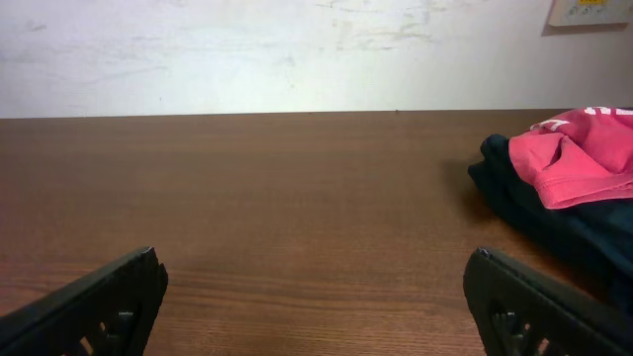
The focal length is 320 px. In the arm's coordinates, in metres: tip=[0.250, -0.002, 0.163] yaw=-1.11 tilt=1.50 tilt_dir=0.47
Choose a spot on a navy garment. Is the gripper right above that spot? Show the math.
Navy garment: pixel (584, 232)
Where the gripper would land: below the picture
Error right in the picture: about 0.221 m
Error up in the picture: about 0.147 m
Picture right, in the arm's axes = (cos(yaw), sin(yaw)) = (cos(-1.11), sin(-1.11)) = (0.445, -0.896)
Picture up, in the arm's axes = (-sin(yaw), cos(yaw)) = (0.896, 0.445)
Move = error right * picture right + error up * picture up = 0.221 * (0.445, -0.896) + 0.147 * (0.896, 0.445) = (0.230, -0.133) m
Goal = tip + move = (0.250, -0.002) + (0.230, -0.133) = (0.480, -0.135) m
Distance to move = sqrt(0.230^2 + (-0.133)^2) = 0.266 m
Lined up (within 0.02 m)? 0.266 >= 0.02, so no
